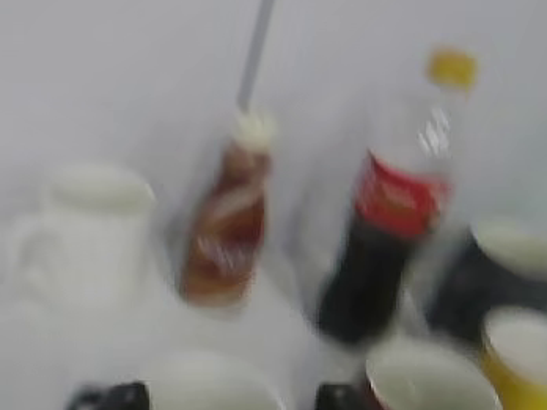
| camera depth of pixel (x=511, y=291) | 0.606 m |
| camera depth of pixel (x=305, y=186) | 0.690 m |
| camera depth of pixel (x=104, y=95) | 0.612 m |
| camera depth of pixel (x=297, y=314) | 0.626 m |
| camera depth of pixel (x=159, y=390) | 0.406 m |
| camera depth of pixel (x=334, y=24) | 0.621 m |
